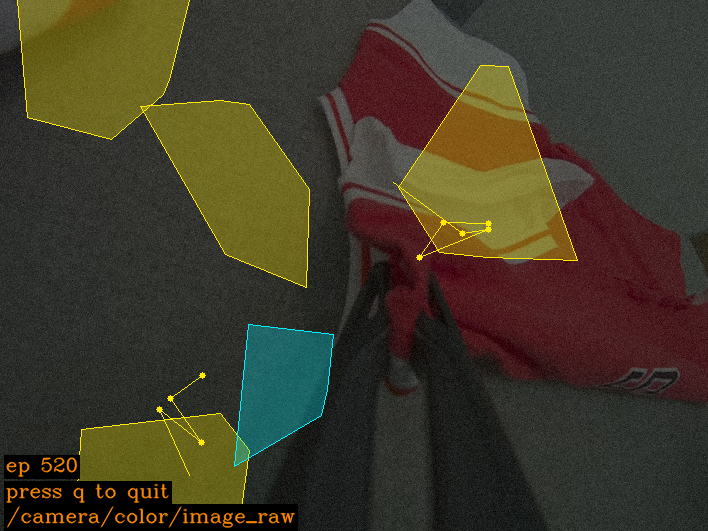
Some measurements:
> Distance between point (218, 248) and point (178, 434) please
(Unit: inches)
2.3 in
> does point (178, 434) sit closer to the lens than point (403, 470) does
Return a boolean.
true
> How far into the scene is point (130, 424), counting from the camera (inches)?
4.1 in
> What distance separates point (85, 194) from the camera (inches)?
4.5 in
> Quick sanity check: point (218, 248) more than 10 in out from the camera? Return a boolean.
false
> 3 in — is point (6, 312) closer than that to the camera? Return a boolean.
false
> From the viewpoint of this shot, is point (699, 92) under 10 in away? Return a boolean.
false
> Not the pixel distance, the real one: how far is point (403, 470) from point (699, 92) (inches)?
35.5 in
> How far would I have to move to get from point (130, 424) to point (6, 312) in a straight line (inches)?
1.7 in
